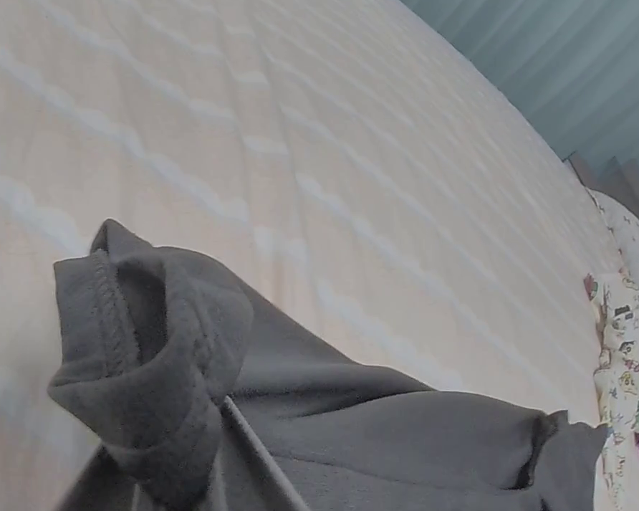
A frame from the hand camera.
- distance from camera to the spot at (51, 56): 18.0 cm.
- true distance the spot at (8, 142) to the spot at (165, 8): 23.5 cm.
- the spot at (81, 224) distance to camera: 15.5 cm.
- distance camera to the spot at (179, 67): 25.8 cm.
- the spot at (385, 117) observed depth: 44.3 cm.
- camera-to-spot at (165, 8) distance: 28.8 cm.
- which farther the spot at (8, 142) or the spot at (153, 131): The spot at (153, 131).
